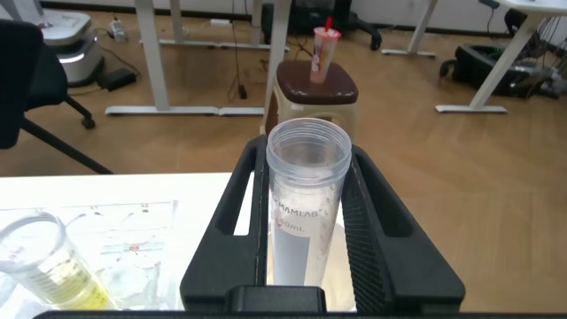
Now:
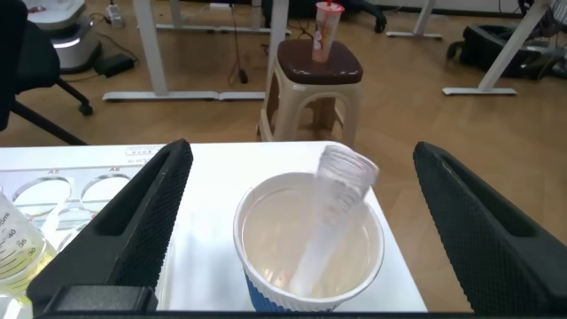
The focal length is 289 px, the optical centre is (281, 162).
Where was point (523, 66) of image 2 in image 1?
[512, 85]
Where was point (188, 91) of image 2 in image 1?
[188, 106]
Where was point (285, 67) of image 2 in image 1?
[284, 88]
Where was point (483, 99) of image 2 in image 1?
[474, 117]
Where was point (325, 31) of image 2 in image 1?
[323, 55]
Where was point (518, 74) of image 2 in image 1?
[508, 93]
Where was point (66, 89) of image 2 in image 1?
[72, 104]
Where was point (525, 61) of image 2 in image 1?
[514, 81]
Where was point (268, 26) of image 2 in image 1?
[268, 42]
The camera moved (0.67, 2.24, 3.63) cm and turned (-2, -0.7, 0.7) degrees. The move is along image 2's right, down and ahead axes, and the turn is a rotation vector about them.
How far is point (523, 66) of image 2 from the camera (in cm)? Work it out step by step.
In image 1: (512, 85)
Lens distortion: small
Without the rotation = (512, 85) rotated by (2, 0.7, -0.7) degrees = (519, 70)
Shift in x = 519 - 523 = -4 px, too small to triangulate
Estimated depth ≈ 208.7 cm
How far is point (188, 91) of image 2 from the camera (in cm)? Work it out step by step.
In image 1: (188, 106)
Lens distortion: small
Without the rotation = (188, 106) rotated by (2, 0.7, -0.7) degrees = (190, 97)
Shift in y = 97 - 91 = 6 px, too small to triangulate
Estimated depth ≈ 162.9 cm
